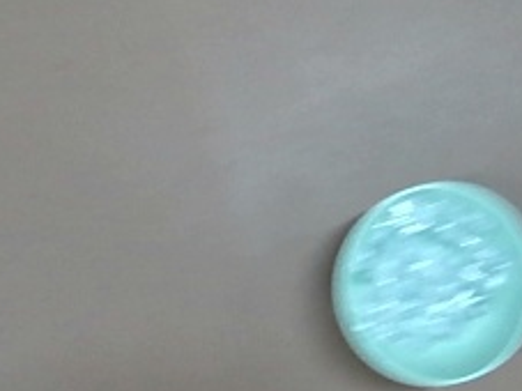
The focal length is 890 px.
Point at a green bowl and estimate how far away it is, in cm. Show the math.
Pixel: (440, 265)
Opposite edges: (393, 194), (483, 373)
Size in the image = √((483 - 393)² + (373 - 194)²) = 200 px
Physical size ≈ 13.5 cm
Distance = focal length × physical size / size in the image = 890 × 13.5 / 200 = 60.1 cm
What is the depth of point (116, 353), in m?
0.625
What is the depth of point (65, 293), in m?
0.619
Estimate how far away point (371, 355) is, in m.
0.597
